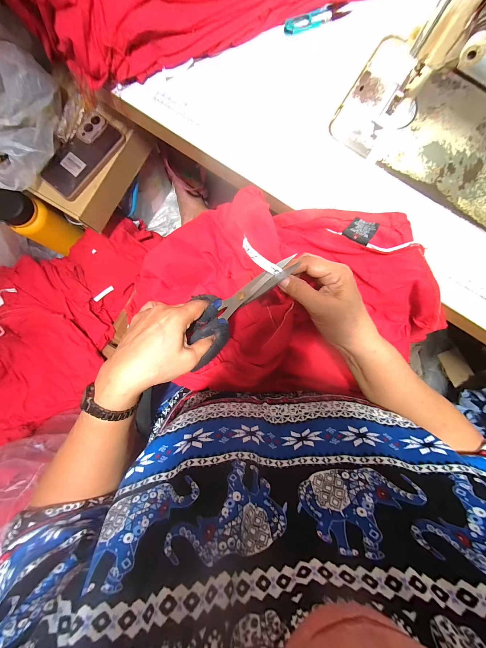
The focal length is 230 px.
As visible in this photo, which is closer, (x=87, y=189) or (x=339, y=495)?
(x=339, y=495)

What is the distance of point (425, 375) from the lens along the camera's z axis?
89.4cm

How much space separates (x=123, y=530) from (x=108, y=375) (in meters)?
0.125

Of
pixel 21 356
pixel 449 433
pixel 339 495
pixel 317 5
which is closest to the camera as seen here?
pixel 339 495

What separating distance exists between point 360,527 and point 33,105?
2.263 feet

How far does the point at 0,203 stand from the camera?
0.463m

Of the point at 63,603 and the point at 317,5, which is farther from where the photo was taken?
the point at 317,5

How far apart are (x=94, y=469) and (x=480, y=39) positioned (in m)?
0.546

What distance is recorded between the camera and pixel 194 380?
35.0cm

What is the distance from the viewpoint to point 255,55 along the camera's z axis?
1.126 ft

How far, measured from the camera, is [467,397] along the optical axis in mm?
775

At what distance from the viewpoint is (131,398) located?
0.762 feet

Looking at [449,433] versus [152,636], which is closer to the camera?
[152,636]

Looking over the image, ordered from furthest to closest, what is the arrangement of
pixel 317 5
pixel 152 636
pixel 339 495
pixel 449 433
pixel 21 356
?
pixel 21 356 → pixel 317 5 → pixel 449 433 → pixel 339 495 → pixel 152 636

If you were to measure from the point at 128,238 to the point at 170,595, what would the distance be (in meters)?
0.618

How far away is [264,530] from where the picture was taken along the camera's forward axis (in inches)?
6.90

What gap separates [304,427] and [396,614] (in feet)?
0.417

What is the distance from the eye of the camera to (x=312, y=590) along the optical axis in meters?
0.145

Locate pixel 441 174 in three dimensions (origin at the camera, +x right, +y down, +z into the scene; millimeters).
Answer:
(285, -214, 336)

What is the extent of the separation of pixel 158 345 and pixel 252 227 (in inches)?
7.88

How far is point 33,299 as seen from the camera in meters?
0.573

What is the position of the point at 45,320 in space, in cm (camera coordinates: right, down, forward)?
(-46.6, -0.9, 55.4)

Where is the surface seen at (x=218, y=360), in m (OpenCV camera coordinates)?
(-0.034, 0.051, 0.322)
